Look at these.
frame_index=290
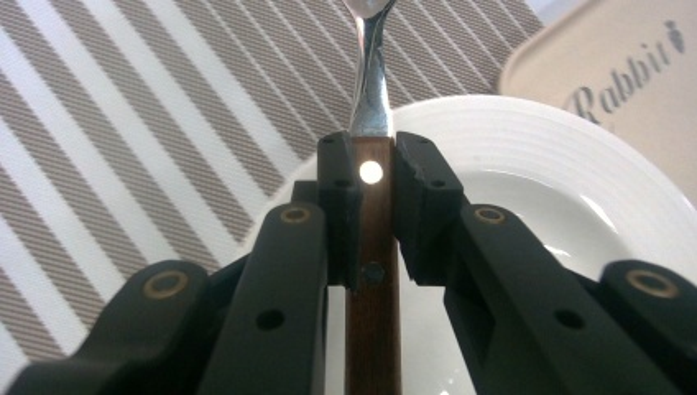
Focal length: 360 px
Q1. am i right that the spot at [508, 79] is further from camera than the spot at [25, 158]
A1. yes

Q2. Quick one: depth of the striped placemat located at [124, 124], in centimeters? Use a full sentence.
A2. Measured from the camera, the striped placemat located at [124, 124] is 15.7 cm away.

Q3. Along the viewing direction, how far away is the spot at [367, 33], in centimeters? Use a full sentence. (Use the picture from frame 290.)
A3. The spot at [367, 33] lies at roughly 11.3 cm from the camera.

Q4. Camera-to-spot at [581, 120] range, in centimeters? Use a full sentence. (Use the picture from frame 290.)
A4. The spot at [581, 120] has a depth from the camera of 14.8 cm.

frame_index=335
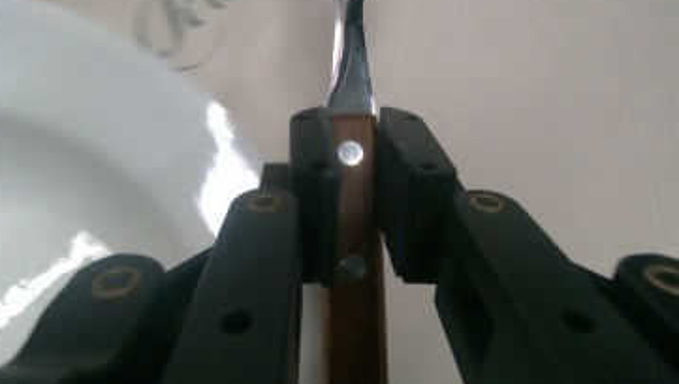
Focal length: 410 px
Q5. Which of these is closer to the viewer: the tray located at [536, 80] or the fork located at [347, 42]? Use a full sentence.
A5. The tray located at [536, 80] and the fork located at [347, 42] differ in depth, and the closer of them is the fork.

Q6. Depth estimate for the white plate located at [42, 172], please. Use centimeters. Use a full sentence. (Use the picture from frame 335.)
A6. The depth at the white plate located at [42, 172] is 11.3 cm.

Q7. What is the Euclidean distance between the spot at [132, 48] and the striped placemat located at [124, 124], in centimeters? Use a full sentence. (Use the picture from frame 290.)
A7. The estimated distance from the striped placemat located at [124, 124] to the spot at [132, 48] is 3.7 cm.

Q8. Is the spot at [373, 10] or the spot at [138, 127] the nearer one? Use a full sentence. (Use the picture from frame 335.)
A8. Out of the spot at [373, 10] and the spot at [138, 127], closest to the camera is the spot at [138, 127].

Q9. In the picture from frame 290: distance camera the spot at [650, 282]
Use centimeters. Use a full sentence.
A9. The z-distance from the camera to the spot at [650, 282] is 6.3 cm.

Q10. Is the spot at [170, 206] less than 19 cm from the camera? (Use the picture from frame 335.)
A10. yes

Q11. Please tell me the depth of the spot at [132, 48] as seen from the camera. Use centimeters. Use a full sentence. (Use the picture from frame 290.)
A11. Looking through the camera, the spot at [132, 48] is about 16.3 cm away.

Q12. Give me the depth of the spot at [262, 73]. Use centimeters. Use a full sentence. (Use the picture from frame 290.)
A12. The distance between the lens and the spot at [262, 73] is 16.9 cm.

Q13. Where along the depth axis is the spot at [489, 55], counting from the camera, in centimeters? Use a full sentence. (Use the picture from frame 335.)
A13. The camera is separated from the spot at [489, 55] by 16.9 cm.

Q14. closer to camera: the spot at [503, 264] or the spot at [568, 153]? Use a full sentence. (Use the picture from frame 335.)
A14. Of the spot at [568, 153] and the spot at [503, 264], the one nearer the lens is the spot at [503, 264].

